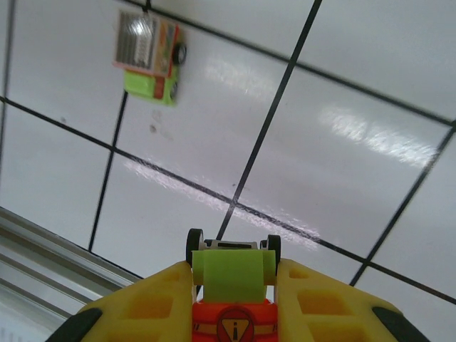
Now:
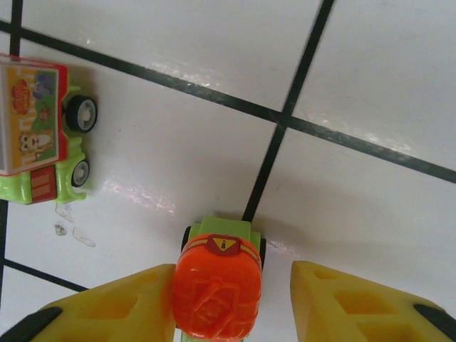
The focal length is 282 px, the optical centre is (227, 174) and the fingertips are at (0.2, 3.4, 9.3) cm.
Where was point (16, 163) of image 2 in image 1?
[155, 68]
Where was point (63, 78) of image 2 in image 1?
[176, 31]
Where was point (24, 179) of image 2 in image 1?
[153, 81]
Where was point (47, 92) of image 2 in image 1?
[170, 37]
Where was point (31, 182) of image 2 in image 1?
[155, 84]
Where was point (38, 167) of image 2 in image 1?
[160, 75]
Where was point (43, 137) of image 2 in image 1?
[165, 60]
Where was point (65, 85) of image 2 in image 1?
[176, 35]
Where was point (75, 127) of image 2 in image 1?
[176, 61]
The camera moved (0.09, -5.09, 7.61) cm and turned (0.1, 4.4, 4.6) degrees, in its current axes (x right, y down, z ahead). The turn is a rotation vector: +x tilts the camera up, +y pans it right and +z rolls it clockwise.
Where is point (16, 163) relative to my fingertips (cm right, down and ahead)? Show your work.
Match in image 1: (155, 68)
Lens distortion: small
Corrected for the turn = (155, 68) rotated by (-0.1, -4.4, -4.6) degrees = (123, 73)
Disparity in x = 123 - 16 = 107 px
Pixels from centre = 123 - 227 = -104 px
Depth = (focal length · move right - pixels from centre · move ahead) / disparity = (282 · 0.09 - (-104) · 7.61) / 107 = (25.38 - (-791.44)) / 107 = 816.82 / 107 = 7.6 cm
Right of the camera = (x - centre x) · depth / focal length = (16 - 227) · 7.6 / 282 = -5.7 cm
Down from the camera = (y - centre y) · depth / focal length = (163 - 174) · 7.6 / 282 = -0.3 cm
From the fingertips = (right, down, depth) - fingertips = (-5.7, -0.3, 7.6) - (0.2, 3.4, 9.3) = (-5.9, -3.7, -1.7) cm
Between the fingers? no
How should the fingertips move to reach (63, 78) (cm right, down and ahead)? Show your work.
Match in image 1: (176, 31)
Lens distortion: small
Corrected for the turn = (176, 31) rotated by (-0.1, -4.4, -4.6) degrees = (142, 34)
Disparity in x = 142 - 63 = 79 px
Pixels from centre = 142 - 227 = -85 px
Depth = (focal length · move right - pixels from centre · move ahead) / disparity = (282 · 0.09 - (-85) · 7.61) / 79 = (25.38 - (-646.85)) / 79 = 672.23 / 79 = 8.5 cm
Right of the camera = (x - centre x) · depth / focal length = (63 - 227) · 8.5 / 282 = -4.9 cm
Down from the camera = (y - centre y) · depth / focal length = (78 - 174) · 8.5 / 282 = -2.9 cm
From the fingertips = (right, down, depth) - fingertips = (-4.9, -2.9, 8.5) - (0.2, 3.4, 9.3) = (-5.1, -6.3, -0.8) cm
Between the fingers? no
